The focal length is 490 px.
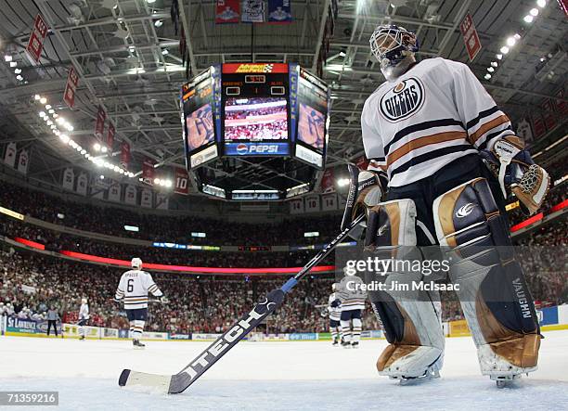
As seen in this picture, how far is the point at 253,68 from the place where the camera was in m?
12.5

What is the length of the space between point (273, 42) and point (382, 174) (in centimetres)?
1611

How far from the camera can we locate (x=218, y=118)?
1218cm

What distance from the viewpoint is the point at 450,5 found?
15523 mm

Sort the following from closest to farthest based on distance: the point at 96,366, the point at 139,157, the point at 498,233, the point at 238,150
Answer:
1. the point at 498,233
2. the point at 96,366
3. the point at 238,150
4. the point at 139,157

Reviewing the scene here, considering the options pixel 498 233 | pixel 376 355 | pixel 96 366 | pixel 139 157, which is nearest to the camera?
pixel 498 233

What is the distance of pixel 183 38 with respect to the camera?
43.9 feet

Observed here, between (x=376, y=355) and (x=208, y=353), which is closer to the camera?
(x=208, y=353)

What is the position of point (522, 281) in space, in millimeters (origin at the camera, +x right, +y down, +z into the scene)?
(968, 308, 1979)

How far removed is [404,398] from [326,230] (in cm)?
3289

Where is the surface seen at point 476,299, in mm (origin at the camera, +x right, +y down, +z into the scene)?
(809, 394, 2053)

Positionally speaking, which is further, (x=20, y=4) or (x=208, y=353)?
(x=20, y=4)

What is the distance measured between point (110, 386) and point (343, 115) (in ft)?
67.7

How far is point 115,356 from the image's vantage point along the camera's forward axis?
6.01 meters

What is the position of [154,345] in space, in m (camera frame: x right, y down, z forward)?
(-3.33, 3.60, 12.57)

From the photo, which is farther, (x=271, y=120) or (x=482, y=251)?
(x=271, y=120)

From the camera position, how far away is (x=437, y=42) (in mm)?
15445

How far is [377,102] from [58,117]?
21.7 m

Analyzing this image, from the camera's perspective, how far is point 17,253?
84.9 feet

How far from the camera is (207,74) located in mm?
12461

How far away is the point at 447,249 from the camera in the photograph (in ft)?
7.16

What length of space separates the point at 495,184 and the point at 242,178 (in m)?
13.3

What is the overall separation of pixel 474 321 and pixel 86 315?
15.3 meters
